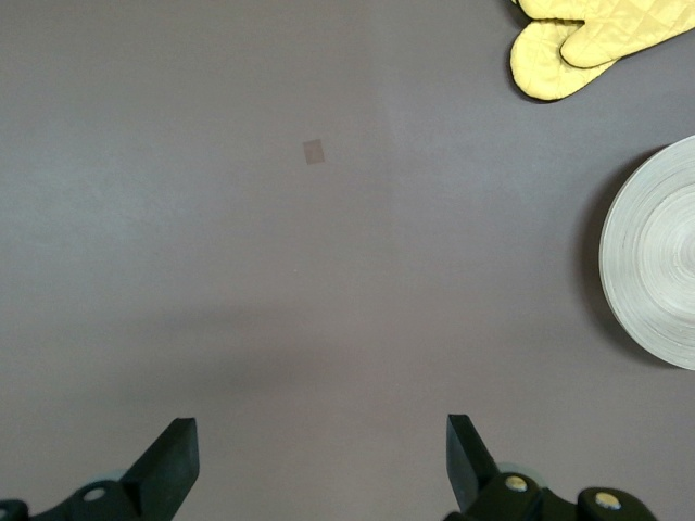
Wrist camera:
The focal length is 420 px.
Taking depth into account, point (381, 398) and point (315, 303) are 16 cm apart.
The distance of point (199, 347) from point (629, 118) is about 64 cm.
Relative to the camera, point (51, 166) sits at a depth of 56 cm.
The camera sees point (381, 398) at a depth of 58 cm.
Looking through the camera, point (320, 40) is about 54 cm away.
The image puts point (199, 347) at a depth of 58 cm.
